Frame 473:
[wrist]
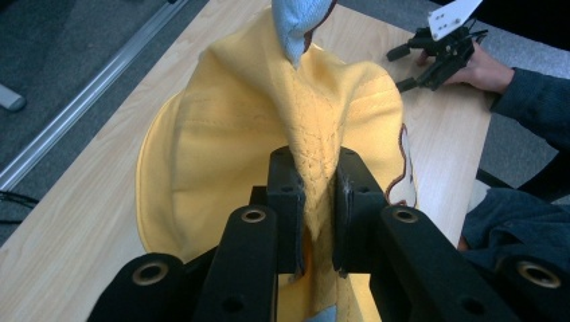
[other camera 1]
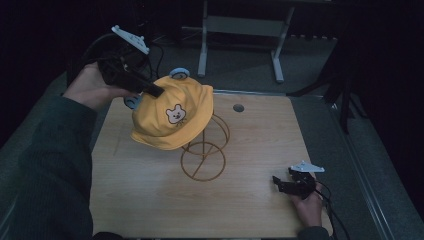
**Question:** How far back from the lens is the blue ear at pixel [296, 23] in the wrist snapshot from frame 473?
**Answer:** 88 millimeters

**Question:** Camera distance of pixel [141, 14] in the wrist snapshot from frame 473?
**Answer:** 1424 millimeters

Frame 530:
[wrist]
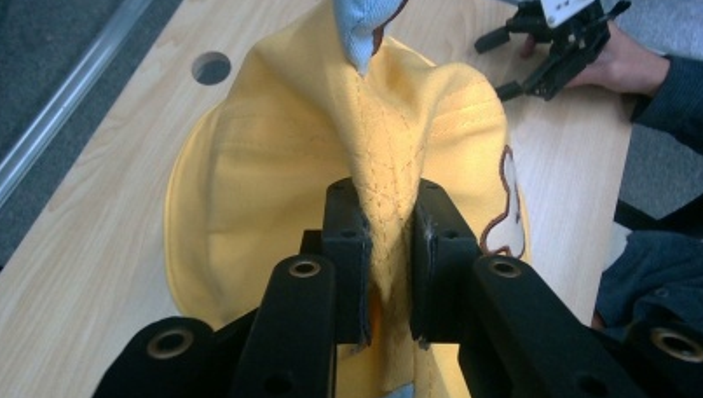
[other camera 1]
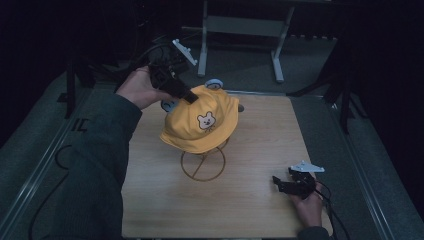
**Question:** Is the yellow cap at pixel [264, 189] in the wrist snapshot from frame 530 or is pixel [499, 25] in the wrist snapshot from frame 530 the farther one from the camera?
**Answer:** pixel [499, 25] in the wrist snapshot from frame 530

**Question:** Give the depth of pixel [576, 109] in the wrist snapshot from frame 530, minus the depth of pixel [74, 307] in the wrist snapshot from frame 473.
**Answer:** 83 millimeters

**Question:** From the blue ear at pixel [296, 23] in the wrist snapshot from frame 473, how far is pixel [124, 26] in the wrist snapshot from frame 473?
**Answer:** 1631 millimeters

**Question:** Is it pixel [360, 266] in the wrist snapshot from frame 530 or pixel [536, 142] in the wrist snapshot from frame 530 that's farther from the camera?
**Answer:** pixel [536, 142] in the wrist snapshot from frame 530

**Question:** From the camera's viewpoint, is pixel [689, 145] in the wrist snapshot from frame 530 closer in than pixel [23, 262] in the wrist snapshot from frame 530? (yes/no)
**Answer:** no

